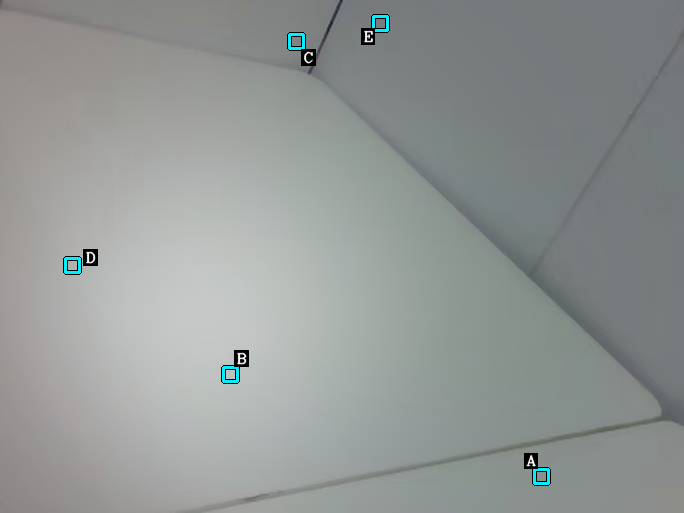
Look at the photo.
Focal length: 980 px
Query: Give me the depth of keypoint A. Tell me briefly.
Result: Looks like 26.3 in.
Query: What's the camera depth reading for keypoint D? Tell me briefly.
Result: Somewhere near 24.7 in.
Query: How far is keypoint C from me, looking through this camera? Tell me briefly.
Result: 44.8 in from the camera.
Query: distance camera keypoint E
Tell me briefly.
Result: 43.3 in.
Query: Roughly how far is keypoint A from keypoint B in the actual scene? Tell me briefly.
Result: roughly 9.0 in
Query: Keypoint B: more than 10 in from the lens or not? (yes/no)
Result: Yes.
